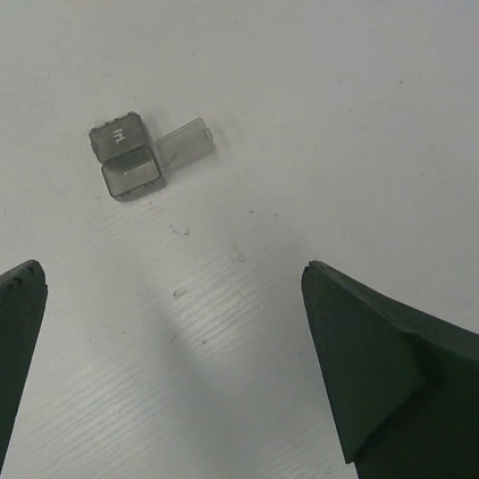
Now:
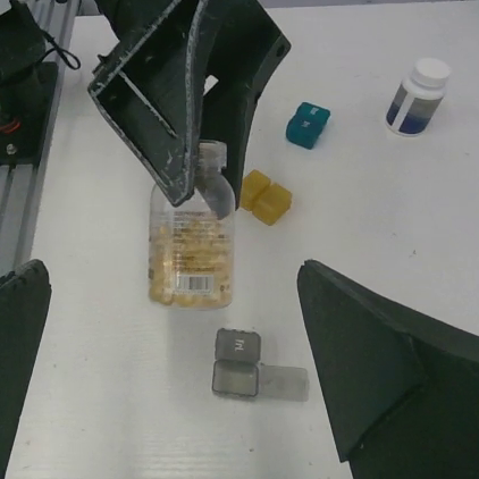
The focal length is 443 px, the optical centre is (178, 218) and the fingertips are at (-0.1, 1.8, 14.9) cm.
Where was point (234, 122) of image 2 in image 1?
out of view
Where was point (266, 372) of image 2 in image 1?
[165, 149]
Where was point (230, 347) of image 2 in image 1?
[112, 143]
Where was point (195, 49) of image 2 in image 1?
out of view
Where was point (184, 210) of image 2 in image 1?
out of view
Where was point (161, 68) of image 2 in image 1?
out of view
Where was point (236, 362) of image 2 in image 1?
[126, 155]
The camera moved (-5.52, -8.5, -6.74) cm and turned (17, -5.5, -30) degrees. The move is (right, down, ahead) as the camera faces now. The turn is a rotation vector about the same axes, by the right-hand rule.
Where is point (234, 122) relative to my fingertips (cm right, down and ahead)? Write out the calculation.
Match in image 1: out of view, so can't triangulate
Depth by eye: about 28.0 cm
Right of the camera = (x - centre x) * depth / focal length = (234 - 178) * 28.0 / 443 = 3.5 cm
Down from the camera = (y - centre y) * depth / focal length = (122 - 218) * 28.0 / 443 = -6.1 cm
Offset = (right, down, depth) - fingertips = (3.5, -6.1, 28.0) - (-0.1, 1.8, 14.9) = (3.6, -7.9, 13.1) cm
Between the fingers? no
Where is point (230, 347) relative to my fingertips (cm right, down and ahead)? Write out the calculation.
Match in image 1: (112, 143)
Lens distortion: small
Without the rotation = (112, 143) rotated by (-17, 5.5, 30) degrees = (166, 258)
Shift in y = 258 - 347 = -89 px
Pixels from centre = 258 - 218 = 40 px
Depth = (focal length * move down - pixels from centre * move ahead) / shift = (443 * (-8.5) - 40 * (-6.74)) / (-89) = (-3765.5 - (-269.6)) / (-89) = -3495.9 / (-89) = 39.3 cm
Right of the camera = (x - centre x) * depth / focal length = (230 - 178) * 39.3 / 443 = 4.6 cm
Down from the camera = (y - centre y) * depth / focal length = (347 - 218) * 39.3 / 443 = 11.4 cm
Offset = (right, down, depth) - fingertips = (4.6, 11.4, 39.3) - (-0.1, 1.8, 14.9) = (4.7, 9.6, 24.4) cm
Between the fingers? no
